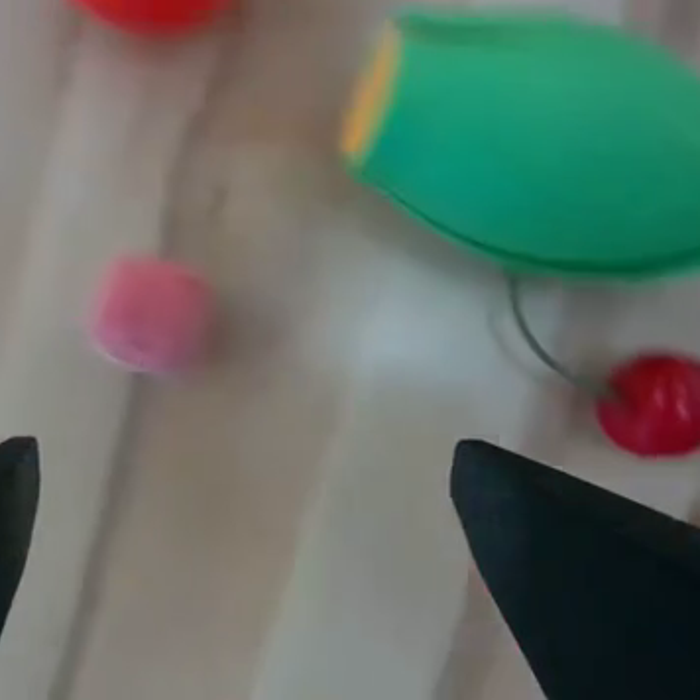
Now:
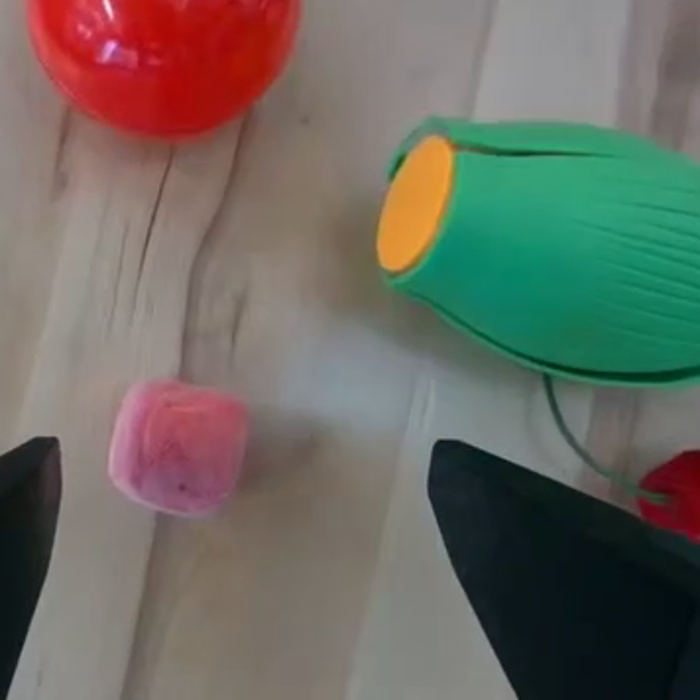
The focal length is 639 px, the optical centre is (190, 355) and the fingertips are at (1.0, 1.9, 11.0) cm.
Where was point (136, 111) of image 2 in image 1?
[131, 7]
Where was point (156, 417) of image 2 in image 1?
[129, 294]
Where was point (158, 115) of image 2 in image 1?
[151, 11]
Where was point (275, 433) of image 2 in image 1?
[245, 316]
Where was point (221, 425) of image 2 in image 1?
[184, 297]
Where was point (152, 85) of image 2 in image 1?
out of view
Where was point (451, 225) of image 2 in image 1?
[397, 115]
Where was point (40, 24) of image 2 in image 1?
out of view
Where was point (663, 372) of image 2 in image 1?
[630, 262]
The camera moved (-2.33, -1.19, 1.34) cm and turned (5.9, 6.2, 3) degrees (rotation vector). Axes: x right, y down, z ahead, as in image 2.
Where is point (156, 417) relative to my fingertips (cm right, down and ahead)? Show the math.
Same point in image 1: (129, 294)
Lens distortion: small
With the camera's turn undone = (129, 294) rotated by (-5.9, -6.2, -3) degrees = (57, 365)
Shift in x = 57 − 156 = -99 px
Pixels from centre = 57 − 190 = -133 px
Depth = (focal length × move right − pixels from centre × move ahead) / shift = (639 × (-2.33) − (-133) × 1.34) / (-99) = (-1488.87 − (-178.22)) / (-99) = -1310.65 / (-99) = 13.2 cm
Right of the camera = (x − centre x) × depth / focal length = (156 − 190) × 13.2 / 639 = -0.7 cm
Down from the camera = (y − centre y) × depth / focal length = (417 − 355) × 13.2 / 639 = 1.3 cm
From the fingertips = (right, down, depth) − fingertips = (-0.7, 1.3, 13.2) − (1.0, 1.9, 11.0) = (-1.7, -0.6, 2.2) cm
Would closing now pinch that exact spot? no
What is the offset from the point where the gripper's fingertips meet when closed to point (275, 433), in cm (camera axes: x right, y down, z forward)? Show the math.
Same point in image 1: (245, 316)
Lens distortion: small
With the camera's turn undone = (245, 316) rotated by (-5.9, -6.2, -3) degrees = (175, 381)
Shift in x = 175 − 275 = -100 px
Pixels from centre = 175 − 190 = -15 px
Depth = (focal length × move right − pixels from centre × move ahead) / shift = (639 × (-2.33) − (-15) × 1.34) / (-100) = (-1488.87 − (-20.1)) / (-100) = -1468.77 / (-100) = 14.7 cm
Right of the camera = (x − centre x) × depth / focal length = (275 − 190) × 14.7 / 639 = 2.0 cm
Down from the camera = (y − centre y) × depth / focal length = (433 − 355) × 14.7 / 639 = 1.8 cm
From the fingertips = (right, down, depth) − fingertips = (2.0, 1.8, 14.7) − (1.0, 1.9, 11.0) = (1.0, -0.1, 3.7) cm
Would closing now pinch that exact spot? no
